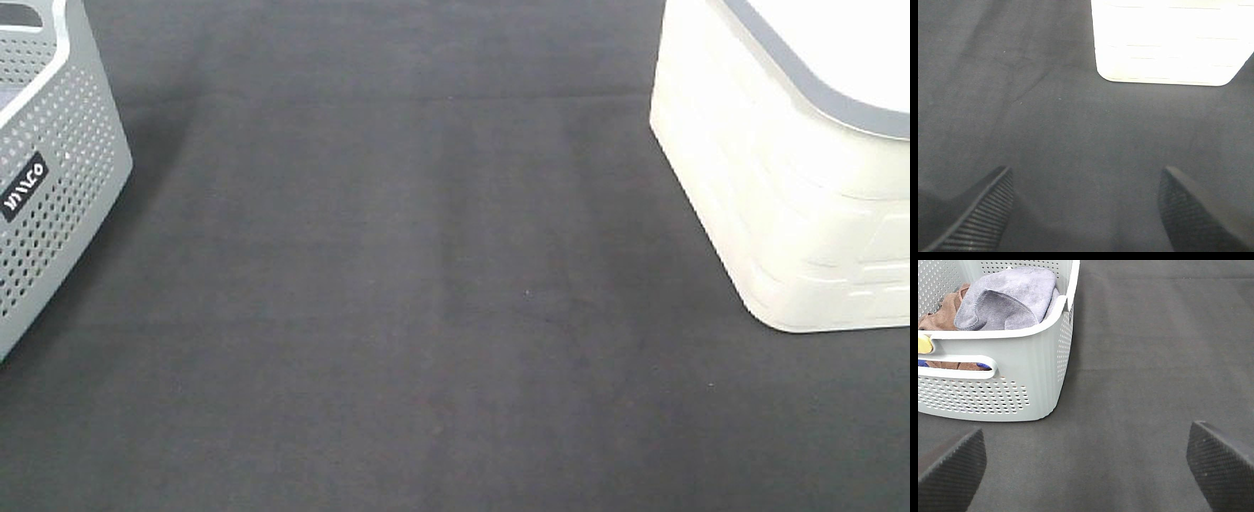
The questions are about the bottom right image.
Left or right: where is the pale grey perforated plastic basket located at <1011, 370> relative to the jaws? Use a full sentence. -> Relative to the end effector, the pale grey perforated plastic basket located at <1011, 370> falls on the left.
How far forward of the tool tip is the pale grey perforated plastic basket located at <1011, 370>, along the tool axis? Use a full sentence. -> Along where the gripper points, the separation between its tips and the pale grey perforated plastic basket located at <1011, 370> is 0.176 m.
